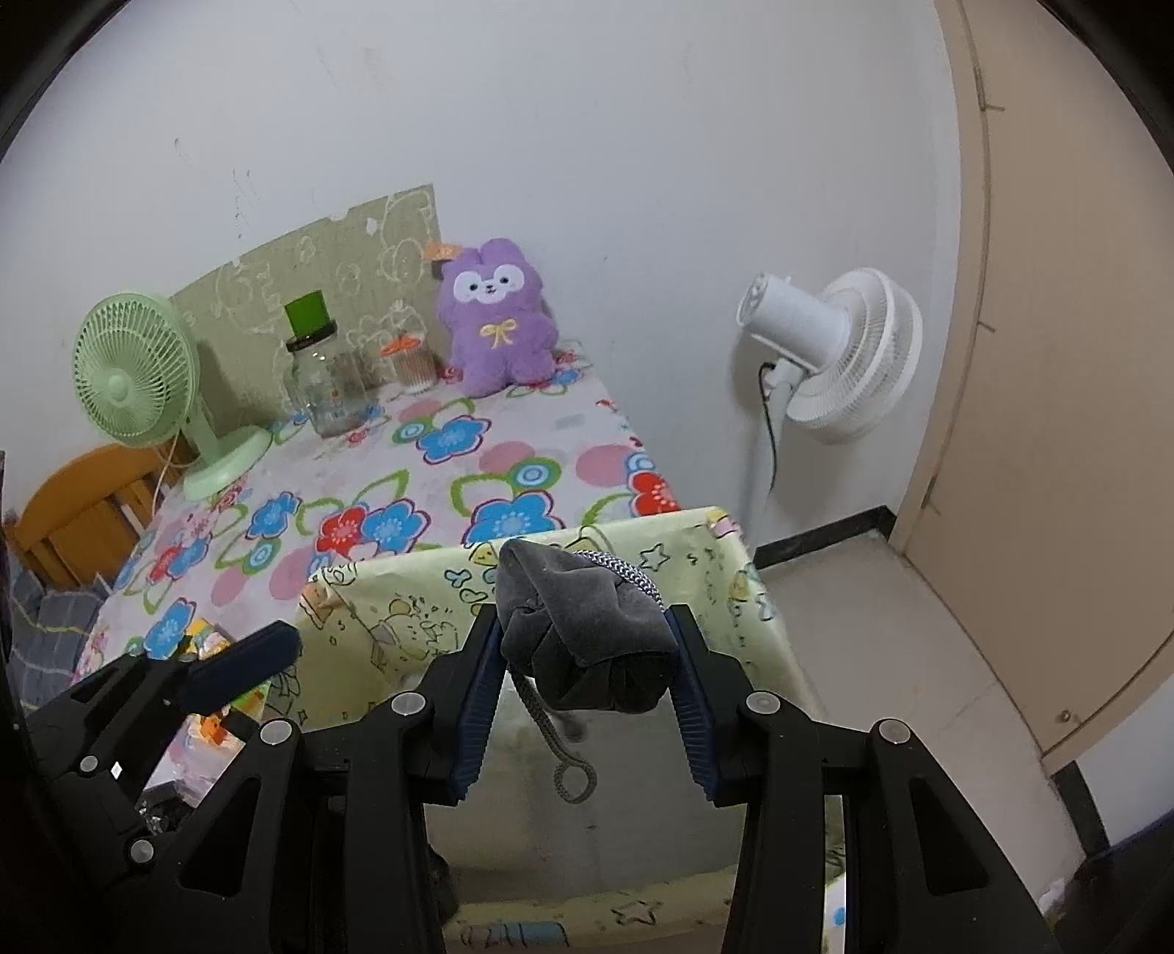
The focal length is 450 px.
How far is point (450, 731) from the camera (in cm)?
7.1
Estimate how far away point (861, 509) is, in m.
1.111
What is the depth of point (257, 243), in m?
0.446
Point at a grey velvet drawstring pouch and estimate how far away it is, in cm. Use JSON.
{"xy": [593, 637], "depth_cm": 9.5}
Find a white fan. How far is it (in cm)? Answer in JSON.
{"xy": [850, 346], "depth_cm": 51.9}
